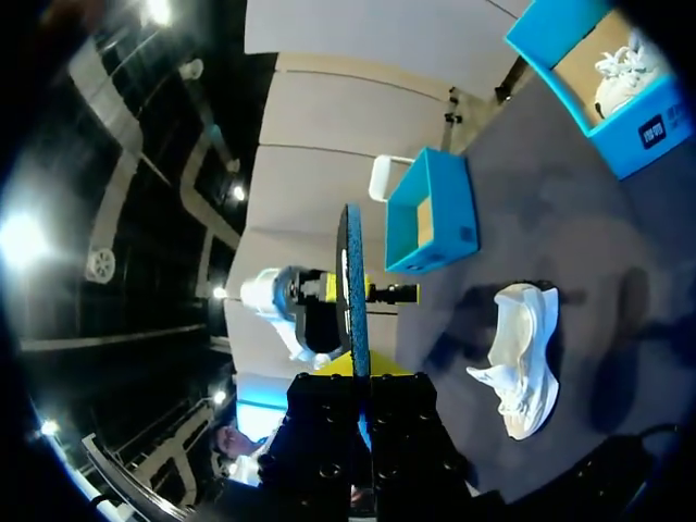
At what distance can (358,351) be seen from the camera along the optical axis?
9.7cm

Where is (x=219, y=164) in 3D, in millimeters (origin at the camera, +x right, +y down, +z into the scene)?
(-3420, -2444, 4265)

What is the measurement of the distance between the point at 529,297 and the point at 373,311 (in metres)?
1.54

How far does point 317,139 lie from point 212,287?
204.32 inches

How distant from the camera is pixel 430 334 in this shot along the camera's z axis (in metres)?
0.75

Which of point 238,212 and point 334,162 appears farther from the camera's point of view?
point 238,212

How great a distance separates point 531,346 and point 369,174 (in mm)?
2054

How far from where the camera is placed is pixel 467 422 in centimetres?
45.7

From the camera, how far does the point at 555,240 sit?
307 millimetres

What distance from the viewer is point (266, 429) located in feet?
5.05

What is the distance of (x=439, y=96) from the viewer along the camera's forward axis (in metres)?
1.80

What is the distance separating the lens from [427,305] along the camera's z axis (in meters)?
0.80

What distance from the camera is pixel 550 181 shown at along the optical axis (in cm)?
30.7

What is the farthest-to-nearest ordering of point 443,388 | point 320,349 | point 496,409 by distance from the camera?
1. point 443,388
2. point 496,409
3. point 320,349

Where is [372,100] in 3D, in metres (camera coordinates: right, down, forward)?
(0.090, -1.605, 1.779)

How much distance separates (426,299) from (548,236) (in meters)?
0.53

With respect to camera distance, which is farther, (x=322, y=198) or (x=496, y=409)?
(x=322, y=198)
